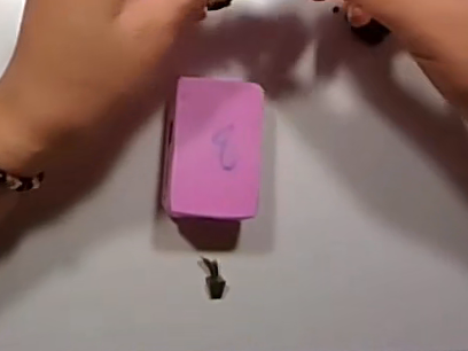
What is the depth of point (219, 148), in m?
0.317
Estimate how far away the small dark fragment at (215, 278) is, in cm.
35.8
